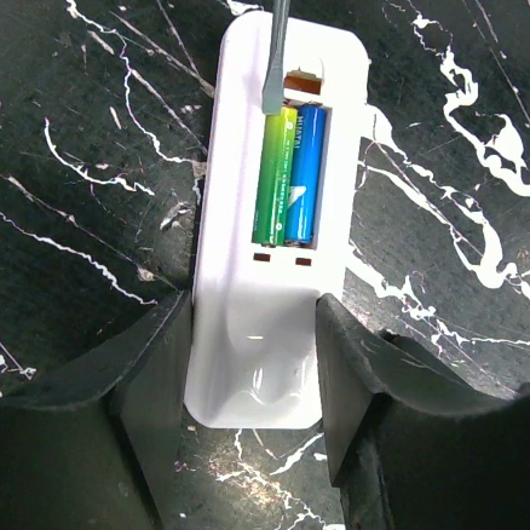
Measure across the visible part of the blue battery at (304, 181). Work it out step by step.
Actual size ≈ 4.2 cm
Opposite edges: (297, 242), (313, 107)
Apparent size = sqrt((313 - 297)^2 + (242 - 107)^2) = 136 px
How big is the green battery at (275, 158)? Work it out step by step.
Actual size ≈ 4.1 cm
Opposite edges: (267, 243), (281, 109)
Apparent size = sqrt((281 - 267)^2 + (243 - 109)^2) = 135 px
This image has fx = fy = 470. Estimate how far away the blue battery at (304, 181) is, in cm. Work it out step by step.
Depth = focal length * actual size / apparent size = 470 * 4.2 / 136 = 14.5 cm
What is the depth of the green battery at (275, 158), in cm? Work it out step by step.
Depth = focal length * actual size / apparent size = 470 * 4.1 / 135 = 14.3 cm
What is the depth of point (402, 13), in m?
0.177
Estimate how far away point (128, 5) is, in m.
0.153
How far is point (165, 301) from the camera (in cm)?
13.2
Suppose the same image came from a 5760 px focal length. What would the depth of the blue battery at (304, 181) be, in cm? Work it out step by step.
Depth = focal length * actual size / apparent size = 5760 * 4.2 / 136 = 177.9 cm
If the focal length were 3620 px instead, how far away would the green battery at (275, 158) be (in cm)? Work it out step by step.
Depth = focal length * actual size / apparent size = 3620 * 4.1 / 135 = 109.9 cm
